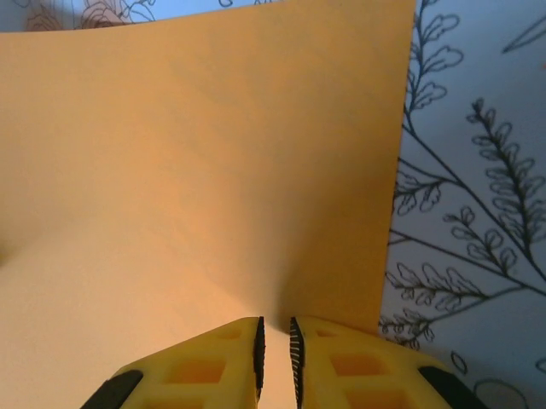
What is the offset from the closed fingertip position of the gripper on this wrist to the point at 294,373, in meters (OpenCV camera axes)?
(0.004, 0.014, 0.004)

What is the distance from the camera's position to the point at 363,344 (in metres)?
0.071

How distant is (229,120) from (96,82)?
2.32 inches

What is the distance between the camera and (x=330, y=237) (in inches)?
3.03

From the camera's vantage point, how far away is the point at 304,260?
8.3 cm

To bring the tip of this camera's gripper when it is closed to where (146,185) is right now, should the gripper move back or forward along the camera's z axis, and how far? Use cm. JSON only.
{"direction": "forward", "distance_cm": 1.9}

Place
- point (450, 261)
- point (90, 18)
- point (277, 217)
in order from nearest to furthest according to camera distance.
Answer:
point (450, 261) < point (277, 217) < point (90, 18)

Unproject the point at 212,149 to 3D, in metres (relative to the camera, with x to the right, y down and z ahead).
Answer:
(-0.017, -0.015, 0.089)

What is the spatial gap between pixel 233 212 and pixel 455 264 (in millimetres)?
55

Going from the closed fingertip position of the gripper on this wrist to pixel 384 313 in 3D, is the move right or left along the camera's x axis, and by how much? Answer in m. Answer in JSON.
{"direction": "right", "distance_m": 0.024}

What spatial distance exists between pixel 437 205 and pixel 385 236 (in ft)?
0.041

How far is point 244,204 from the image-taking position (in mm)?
89

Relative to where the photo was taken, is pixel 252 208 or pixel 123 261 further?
pixel 123 261

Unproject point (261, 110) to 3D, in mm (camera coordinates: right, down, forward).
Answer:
(-3, -22, 77)

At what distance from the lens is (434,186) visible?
61 millimetres

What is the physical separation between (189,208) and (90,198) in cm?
6.2

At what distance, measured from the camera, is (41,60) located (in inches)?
5.04

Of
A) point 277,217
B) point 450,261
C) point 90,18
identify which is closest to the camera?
point 450,261

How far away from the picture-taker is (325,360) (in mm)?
65

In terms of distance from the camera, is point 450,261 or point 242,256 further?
point 242,256

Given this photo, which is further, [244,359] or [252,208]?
[252,208]

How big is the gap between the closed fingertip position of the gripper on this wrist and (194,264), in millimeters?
37

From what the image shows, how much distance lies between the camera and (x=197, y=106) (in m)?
0.088

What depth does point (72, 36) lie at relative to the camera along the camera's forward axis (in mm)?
111

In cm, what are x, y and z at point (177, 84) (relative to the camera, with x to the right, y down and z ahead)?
(-2.6, -3.2, 9.0)

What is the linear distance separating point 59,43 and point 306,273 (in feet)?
0.386

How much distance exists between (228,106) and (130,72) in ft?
0.128
